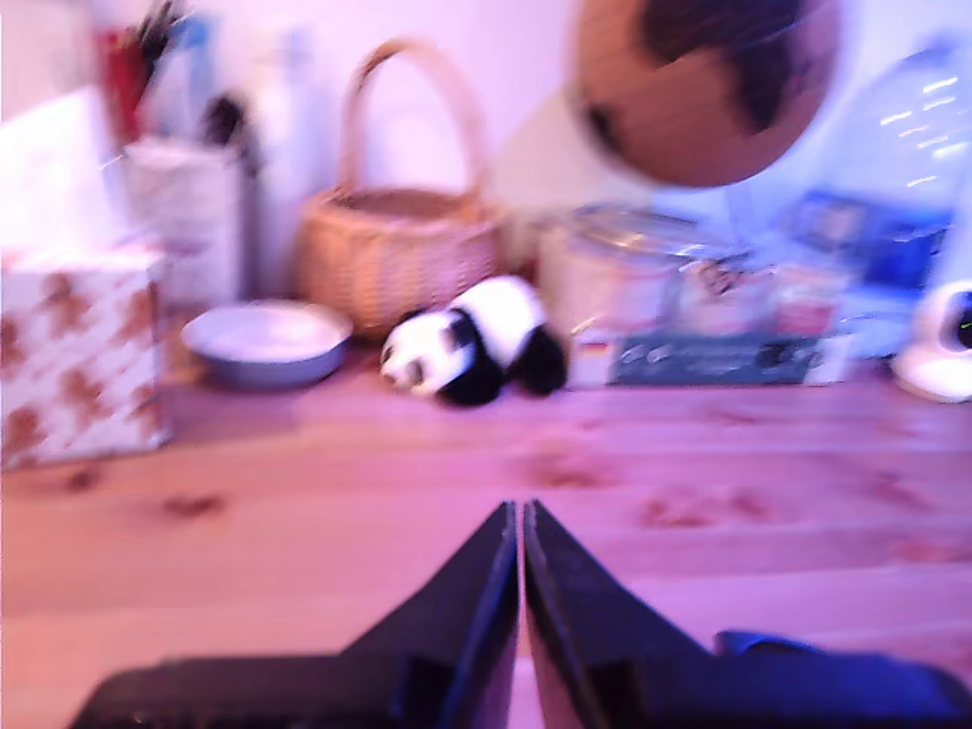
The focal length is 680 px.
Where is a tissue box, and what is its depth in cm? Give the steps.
Pixel: (82, 348)
Opposite edges: (76, 251), (85, 457)
Size in the image = √((85 - 76)² + (457 - 251)²) = 206 px
True size ≈ 12.7 cm
Distance from the camera = focal length · true size / size in the image = 680 · 12.7 / 206 = 41.9 cm
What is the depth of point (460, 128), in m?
0.77
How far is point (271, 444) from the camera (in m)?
0.48
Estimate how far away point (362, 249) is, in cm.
61.2
